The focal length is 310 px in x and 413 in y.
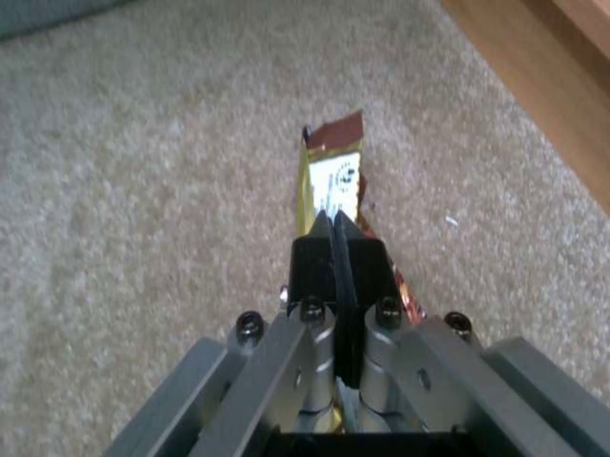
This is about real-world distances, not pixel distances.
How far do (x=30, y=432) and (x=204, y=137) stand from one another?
14.0 centimetres

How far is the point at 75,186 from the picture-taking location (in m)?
0.176

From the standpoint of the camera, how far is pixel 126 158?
18.6 cm

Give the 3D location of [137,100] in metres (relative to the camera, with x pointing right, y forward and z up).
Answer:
(-0.110, 0.202, 0.063)

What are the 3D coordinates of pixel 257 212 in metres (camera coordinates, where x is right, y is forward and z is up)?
(-0.029, 0.187, 0.007)

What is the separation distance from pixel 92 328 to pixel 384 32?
26.2cm

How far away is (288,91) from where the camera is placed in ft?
0.734

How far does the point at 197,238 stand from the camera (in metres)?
0.176

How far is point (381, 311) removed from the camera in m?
0.092

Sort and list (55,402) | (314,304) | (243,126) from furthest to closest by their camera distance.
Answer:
(243,126), (55,402), (314,304)

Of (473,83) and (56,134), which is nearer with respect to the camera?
(56,134)

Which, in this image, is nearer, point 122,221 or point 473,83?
point 122,221

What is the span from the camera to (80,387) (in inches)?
5.58

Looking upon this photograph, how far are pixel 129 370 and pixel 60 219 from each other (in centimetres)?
7.7

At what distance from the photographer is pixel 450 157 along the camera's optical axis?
22.4 cm

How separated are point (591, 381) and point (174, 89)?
0.293 metres

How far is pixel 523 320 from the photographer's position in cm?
18.6

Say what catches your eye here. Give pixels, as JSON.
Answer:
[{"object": "small gold-and-brown wrapper", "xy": [333, 171]}]
